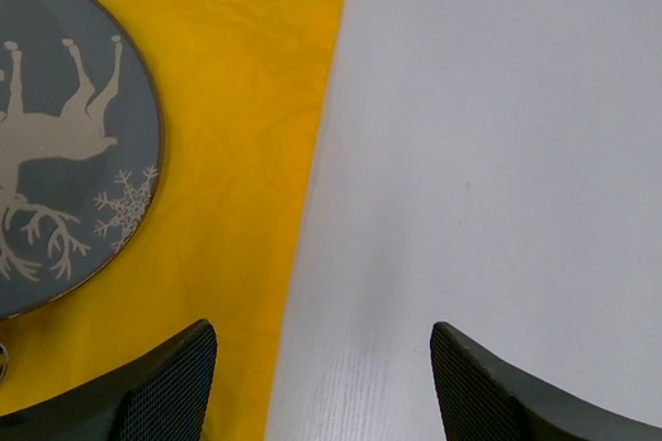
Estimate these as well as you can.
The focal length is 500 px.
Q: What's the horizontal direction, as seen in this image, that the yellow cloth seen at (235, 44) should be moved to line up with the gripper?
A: Right.
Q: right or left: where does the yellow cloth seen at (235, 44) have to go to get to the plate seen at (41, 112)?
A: Left.
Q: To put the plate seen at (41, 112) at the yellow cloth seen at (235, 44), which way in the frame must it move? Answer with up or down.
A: Up.
